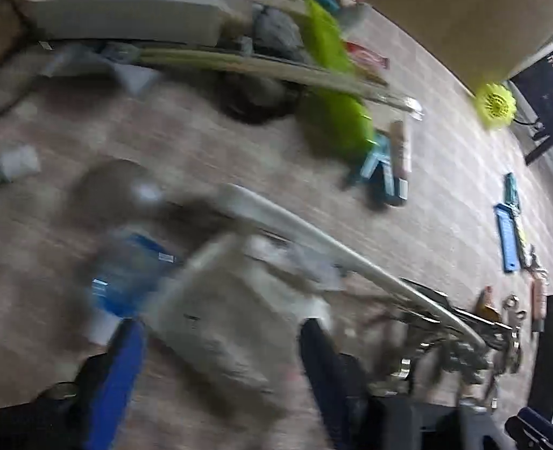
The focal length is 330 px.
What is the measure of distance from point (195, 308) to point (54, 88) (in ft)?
0.503

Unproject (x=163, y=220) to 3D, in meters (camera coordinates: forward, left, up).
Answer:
(0.161, 0.057, 0.003)

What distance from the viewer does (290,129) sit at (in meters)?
0.209

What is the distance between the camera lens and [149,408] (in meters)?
0.131

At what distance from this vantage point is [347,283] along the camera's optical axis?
0.196 meters

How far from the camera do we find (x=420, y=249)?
23.8 centimetres

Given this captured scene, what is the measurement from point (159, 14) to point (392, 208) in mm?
206

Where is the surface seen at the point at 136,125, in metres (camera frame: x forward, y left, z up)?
(0.165, 0.076, 0.056)

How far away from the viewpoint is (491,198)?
1.056ft

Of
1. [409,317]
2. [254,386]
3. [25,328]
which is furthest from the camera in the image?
[409,317]

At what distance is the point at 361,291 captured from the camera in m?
0.200

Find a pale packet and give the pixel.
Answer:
[221,319]

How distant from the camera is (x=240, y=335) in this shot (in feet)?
0.485

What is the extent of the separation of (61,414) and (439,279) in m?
0.261

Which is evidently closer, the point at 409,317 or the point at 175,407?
the point at 175,407

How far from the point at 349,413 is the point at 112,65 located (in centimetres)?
20.2

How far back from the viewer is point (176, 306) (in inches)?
5.57

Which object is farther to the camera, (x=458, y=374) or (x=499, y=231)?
(x=499, y=231)
